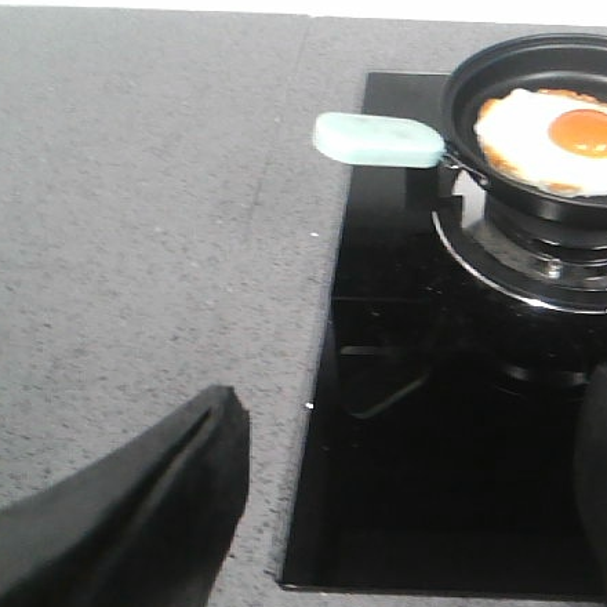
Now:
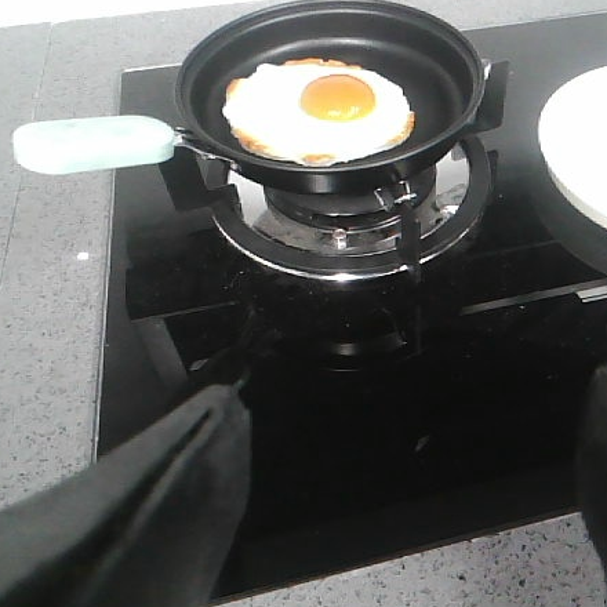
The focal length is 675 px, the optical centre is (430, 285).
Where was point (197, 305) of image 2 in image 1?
[410, 303]
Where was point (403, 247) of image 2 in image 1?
out of view
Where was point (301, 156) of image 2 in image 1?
[545, 183]
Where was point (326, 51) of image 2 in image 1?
[581, 86]
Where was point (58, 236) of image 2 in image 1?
[295, 212]
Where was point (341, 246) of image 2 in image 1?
[554, 275]
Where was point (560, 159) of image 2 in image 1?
out of view
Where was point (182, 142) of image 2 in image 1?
[446, 152]
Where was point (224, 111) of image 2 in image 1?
[475, 127]
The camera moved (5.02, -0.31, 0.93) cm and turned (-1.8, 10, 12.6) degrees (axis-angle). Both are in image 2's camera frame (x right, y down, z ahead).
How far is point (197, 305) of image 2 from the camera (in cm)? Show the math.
Match in image 1: (410, 303)
Lens distortion: small
With the camera's turn undone = (410, 303) rotated by (1.8, -10, -12.6) degrees = (293, 299)
Parallax in x = 293 − 197 = 96 px
Pixels from centre = 293 − 430 = -137 px
Depth = (focal length × move right − pixels from centre × move ahead) ÷ parallax = (675 × 5.02 − (-137) × 0.93) ÷ 96 = (3388.5 − (-127.41)) ÷ 96 = 3515.91 ÷ 96 = 36.6 cm
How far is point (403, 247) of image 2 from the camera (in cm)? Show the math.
Match in image 1: out of view, so can't triangulate
Depth ≈ 36.7 cm
